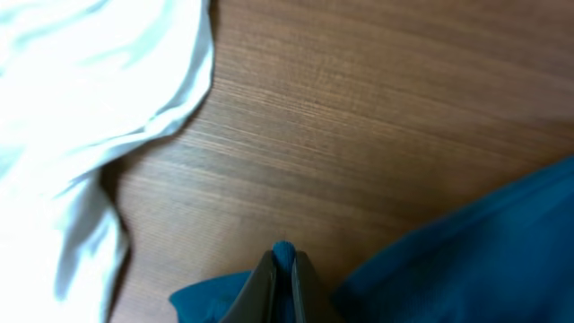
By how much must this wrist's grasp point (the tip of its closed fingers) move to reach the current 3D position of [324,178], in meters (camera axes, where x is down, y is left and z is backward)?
(-0.022, -0.028, -0.120)

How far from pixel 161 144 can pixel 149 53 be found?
0.212ft

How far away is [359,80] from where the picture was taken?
0.222 meters

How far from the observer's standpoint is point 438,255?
0.207m

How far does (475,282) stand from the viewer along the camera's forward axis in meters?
0.203

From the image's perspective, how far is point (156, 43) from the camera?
0.202 m

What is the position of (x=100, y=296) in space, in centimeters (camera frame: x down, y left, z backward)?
(8.9, 12.4, -19.1)

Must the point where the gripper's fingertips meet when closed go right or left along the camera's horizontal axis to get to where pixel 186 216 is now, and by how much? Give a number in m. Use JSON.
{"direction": "left", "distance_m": 0.072}

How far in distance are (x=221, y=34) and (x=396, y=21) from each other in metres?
0.137

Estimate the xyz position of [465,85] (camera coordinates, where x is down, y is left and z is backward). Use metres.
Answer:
(-0.059, -0.137, -0.223)

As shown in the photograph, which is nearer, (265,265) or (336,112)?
(265,265)

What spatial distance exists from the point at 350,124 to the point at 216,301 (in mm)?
159

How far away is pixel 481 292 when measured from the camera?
0.202m

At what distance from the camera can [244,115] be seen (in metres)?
0.218

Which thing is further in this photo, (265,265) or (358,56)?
(358,56)

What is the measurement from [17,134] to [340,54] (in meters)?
0.224

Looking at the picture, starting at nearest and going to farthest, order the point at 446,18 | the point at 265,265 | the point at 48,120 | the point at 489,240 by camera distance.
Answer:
the point at 265,265 < the point at 48,120 < the point at 489,240 < the point at 446,18

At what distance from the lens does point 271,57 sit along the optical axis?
0.728 feet

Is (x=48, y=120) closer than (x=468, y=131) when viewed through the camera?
Yes

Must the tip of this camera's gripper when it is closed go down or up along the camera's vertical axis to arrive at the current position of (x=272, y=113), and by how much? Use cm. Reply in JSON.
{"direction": "up", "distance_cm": 7.0}

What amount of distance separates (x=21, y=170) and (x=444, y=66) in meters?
0.301

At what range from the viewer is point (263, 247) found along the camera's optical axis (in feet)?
0.689

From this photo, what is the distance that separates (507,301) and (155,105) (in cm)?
28.0

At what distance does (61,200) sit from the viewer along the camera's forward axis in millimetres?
180

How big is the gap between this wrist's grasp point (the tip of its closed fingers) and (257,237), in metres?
0.119

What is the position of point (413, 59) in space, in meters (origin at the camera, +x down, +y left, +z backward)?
(-0.079, -0.098, -0.224)

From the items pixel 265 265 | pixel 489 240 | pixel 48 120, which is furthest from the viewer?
pixel 489 240
